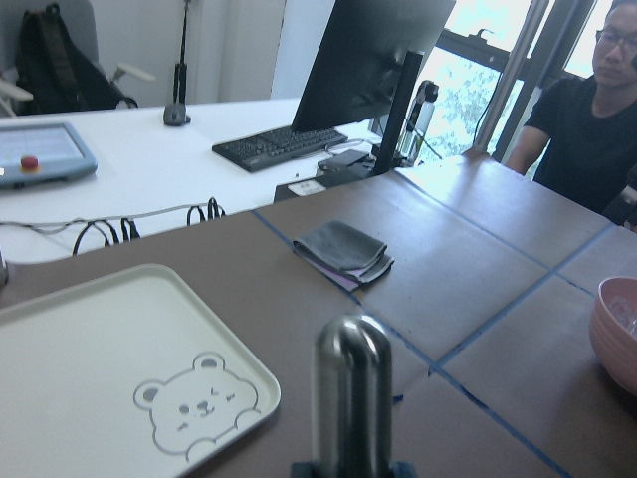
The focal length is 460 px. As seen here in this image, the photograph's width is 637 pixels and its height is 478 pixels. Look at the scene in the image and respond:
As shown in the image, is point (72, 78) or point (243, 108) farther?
point (72, 78)

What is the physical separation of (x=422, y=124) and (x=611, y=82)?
0.538 metres

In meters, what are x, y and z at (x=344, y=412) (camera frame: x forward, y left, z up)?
(0.124, -0.007, -0.046)

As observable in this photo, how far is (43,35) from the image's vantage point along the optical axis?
1.669 metres

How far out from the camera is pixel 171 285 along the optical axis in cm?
59.8

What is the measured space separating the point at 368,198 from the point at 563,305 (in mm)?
399

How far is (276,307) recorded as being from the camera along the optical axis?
0.612m

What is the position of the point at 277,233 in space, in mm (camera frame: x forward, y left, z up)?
(760, 69, 13)

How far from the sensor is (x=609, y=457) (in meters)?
0.520

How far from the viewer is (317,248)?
724mm

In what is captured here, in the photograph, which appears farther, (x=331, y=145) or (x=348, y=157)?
(x=331, y=145)

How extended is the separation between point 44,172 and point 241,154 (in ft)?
1.468

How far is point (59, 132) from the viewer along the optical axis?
104.0cm

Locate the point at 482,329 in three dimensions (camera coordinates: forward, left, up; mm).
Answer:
(666, -235, -126)

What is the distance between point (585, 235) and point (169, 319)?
90.3 cm

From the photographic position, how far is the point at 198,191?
1010mm

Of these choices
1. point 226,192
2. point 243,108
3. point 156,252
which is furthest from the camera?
point 243,108

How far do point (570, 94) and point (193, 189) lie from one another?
1.212 m

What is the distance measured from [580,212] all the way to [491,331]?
0.634 metres

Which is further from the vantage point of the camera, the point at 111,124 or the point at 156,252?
the point at 111,124

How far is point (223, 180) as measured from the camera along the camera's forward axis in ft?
3.533

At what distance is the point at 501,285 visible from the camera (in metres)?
0.774

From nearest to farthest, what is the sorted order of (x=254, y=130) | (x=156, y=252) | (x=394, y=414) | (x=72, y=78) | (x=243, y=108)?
(x=394, y=414) < (x=156, y=252) < (x=254, y=130) < (x=243, y=108) < (x=72, y=78)
